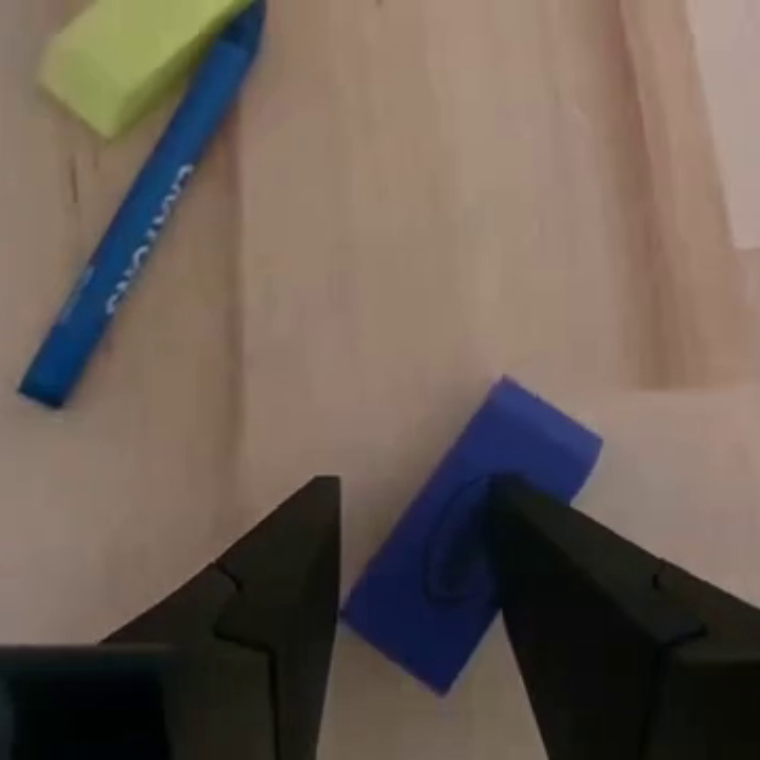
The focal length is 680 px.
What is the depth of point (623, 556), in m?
0.077
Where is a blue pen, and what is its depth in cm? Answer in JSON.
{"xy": [121, 256], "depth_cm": 11.8}
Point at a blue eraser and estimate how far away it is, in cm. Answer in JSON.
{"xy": [421, 609], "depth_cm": 10.2}
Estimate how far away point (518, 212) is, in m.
0.122
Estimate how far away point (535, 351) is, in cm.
11.6
